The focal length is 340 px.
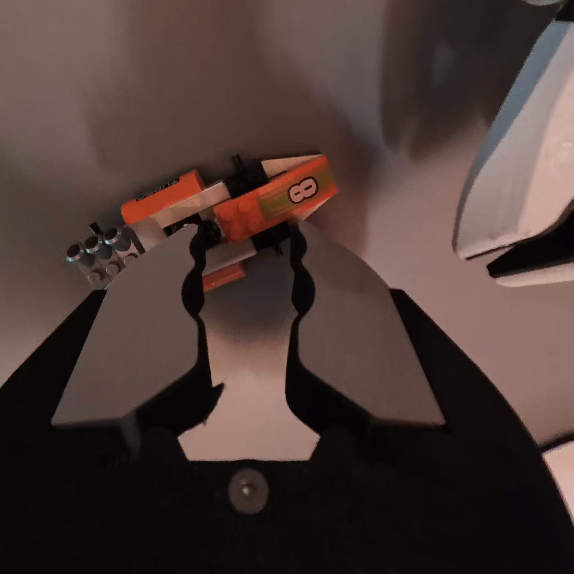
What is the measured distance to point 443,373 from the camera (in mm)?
78

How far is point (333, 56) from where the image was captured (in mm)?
122

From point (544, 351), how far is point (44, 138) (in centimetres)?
25.1

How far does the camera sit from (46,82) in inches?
4.43

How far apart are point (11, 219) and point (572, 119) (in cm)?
18.5

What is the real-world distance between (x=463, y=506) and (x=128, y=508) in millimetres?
49

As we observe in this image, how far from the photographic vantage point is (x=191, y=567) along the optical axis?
4.5 centimetres

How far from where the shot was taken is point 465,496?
0.197 ft

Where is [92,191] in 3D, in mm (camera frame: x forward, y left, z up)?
(132, 83, 41)

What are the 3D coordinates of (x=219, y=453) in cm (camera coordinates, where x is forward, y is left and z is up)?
(20.2, 4.1, -9.2)

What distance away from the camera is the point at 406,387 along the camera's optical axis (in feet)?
0.243

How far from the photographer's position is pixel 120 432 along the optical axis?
6.2cm

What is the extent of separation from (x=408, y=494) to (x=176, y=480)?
3.4 centimetres

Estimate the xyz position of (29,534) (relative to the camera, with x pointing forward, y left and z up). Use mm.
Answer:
(45, 35, -32)

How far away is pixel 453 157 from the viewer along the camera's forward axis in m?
0.144

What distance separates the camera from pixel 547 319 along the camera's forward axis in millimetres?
184
